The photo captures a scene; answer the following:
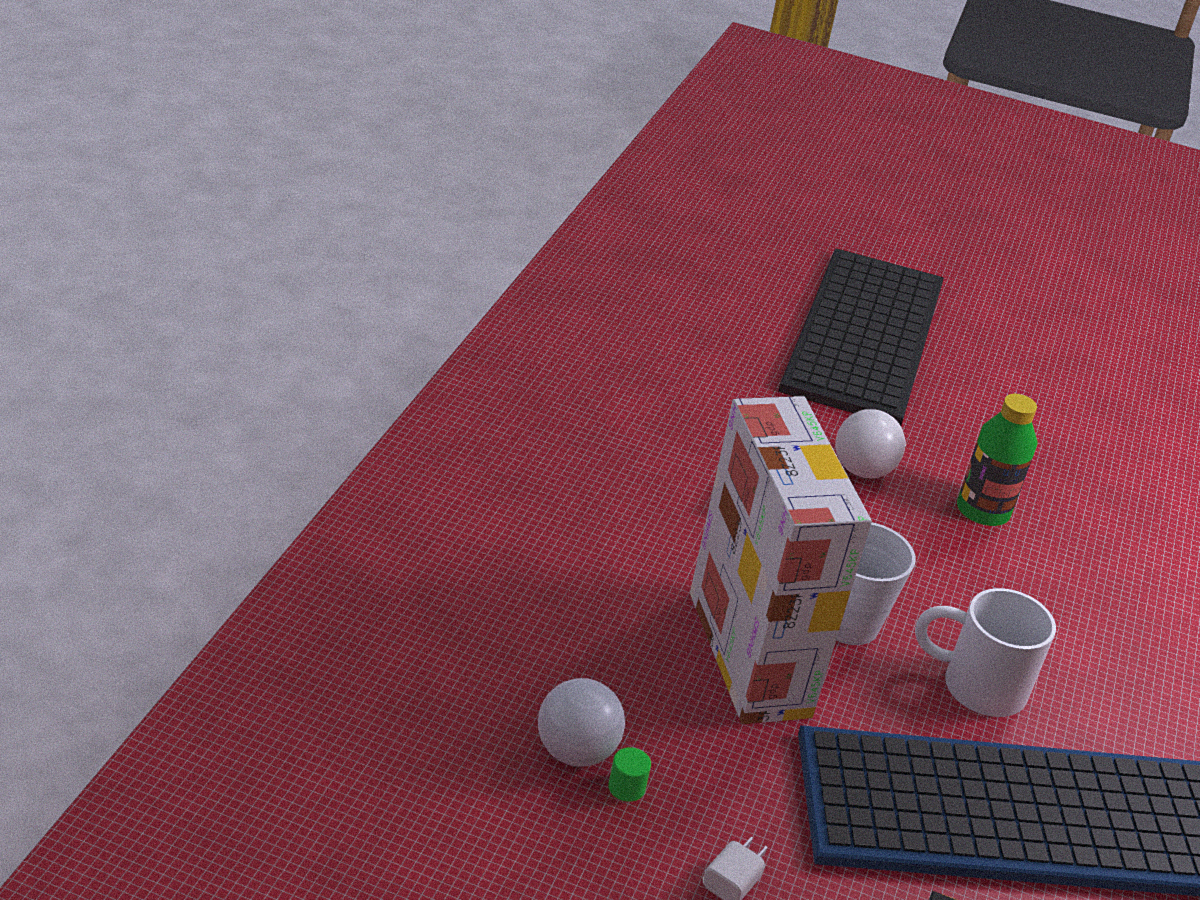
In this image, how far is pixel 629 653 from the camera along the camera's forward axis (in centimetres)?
139.4

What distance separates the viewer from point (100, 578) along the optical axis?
233.6 cm

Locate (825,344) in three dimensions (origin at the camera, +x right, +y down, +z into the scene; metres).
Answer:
(0.240, -0.112, 1.776)

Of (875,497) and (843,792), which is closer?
(843,792)

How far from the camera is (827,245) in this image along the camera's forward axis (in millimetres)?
1978

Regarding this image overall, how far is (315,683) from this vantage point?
132.2 centimetres

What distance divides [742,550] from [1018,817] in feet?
0.964

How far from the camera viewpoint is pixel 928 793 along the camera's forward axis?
4.243 ft

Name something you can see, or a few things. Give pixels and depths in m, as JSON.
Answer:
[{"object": "keyboard", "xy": [863, 336], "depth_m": 1.804}, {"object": "cylinder", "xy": [629, 774], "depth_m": 1.250}]

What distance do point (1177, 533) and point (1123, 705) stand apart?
0.881 ft

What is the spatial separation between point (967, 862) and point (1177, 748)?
0.847 feet

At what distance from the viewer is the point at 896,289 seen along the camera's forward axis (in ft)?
6.205

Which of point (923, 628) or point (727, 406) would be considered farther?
point (727, 406)

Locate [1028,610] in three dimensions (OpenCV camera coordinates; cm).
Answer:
(35.9, 13.4, 139.9)

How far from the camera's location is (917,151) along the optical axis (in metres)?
2.206

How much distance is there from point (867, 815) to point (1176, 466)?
64.6 cm

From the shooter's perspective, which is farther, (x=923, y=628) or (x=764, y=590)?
(x=923, y=628)

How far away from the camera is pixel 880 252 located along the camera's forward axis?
1.981 m
